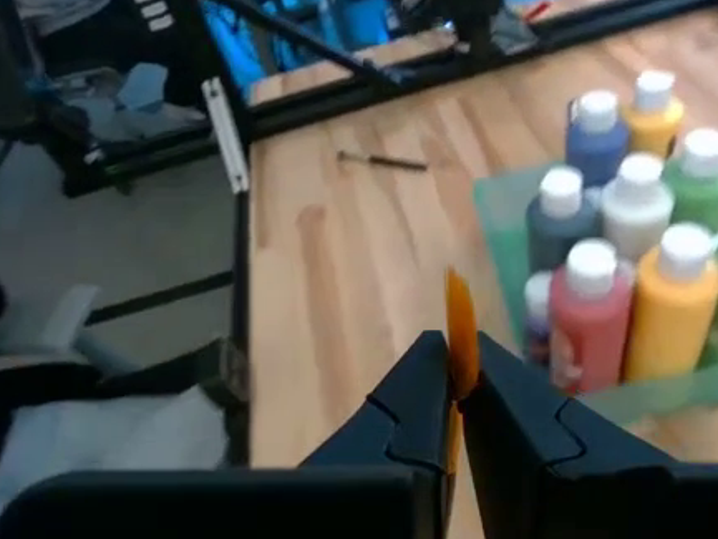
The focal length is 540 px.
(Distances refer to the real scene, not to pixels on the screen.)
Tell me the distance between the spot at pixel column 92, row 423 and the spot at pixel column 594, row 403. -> 60.8cm
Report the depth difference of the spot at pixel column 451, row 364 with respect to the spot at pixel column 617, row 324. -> -22.6cm
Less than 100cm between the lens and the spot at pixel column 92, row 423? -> yes
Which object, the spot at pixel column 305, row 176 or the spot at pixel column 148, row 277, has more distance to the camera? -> the spot at pixel column 148, row 277
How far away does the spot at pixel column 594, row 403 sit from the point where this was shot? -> 36.0cm
